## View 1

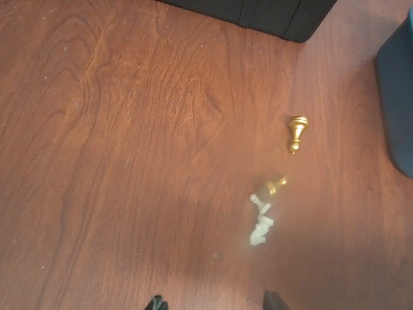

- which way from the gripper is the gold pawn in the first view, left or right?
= right
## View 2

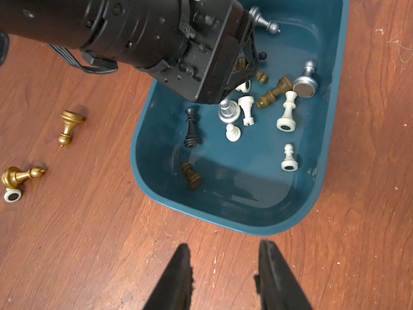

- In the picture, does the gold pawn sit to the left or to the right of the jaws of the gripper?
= left
